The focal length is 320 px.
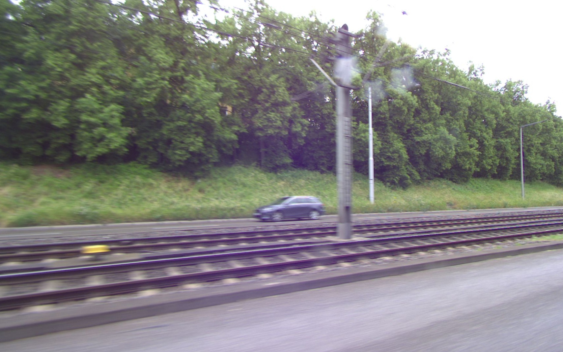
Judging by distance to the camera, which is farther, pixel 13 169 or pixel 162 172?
pixel 162 172

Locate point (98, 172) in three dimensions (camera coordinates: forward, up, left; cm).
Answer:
(2046, 20, 1118)

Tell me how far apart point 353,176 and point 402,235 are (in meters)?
20.8

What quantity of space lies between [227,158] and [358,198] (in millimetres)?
15075

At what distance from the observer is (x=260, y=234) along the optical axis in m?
11.6

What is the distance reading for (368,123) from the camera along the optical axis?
28.8m

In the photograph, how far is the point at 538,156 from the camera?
185ft

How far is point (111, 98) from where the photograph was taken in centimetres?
2025

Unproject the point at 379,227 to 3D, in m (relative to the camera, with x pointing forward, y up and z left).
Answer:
(12.91, -1.99, -3.99)

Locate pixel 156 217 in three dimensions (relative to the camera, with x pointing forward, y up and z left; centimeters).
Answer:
(1809, -218, 681)

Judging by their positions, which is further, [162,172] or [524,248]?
[162,172]

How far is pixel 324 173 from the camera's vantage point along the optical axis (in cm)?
3104

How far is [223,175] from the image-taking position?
24845 millimetres

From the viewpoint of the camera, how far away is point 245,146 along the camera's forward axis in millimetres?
36537

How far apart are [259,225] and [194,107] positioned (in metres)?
11.4

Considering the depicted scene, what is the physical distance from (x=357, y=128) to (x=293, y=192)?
381 inches

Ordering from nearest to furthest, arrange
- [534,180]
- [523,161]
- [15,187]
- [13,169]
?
1. [15,187]
2. [13,169]
3. [523,161]
4. [534,180]

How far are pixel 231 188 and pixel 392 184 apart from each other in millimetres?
18444

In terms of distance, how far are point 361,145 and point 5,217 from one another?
24994 mm

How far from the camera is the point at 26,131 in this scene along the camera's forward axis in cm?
1927

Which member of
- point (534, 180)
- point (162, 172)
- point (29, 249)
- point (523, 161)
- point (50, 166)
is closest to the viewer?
point (29, 249)

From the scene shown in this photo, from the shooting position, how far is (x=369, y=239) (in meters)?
9.63

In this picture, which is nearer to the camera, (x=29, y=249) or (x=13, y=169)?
(x=29, y=249)
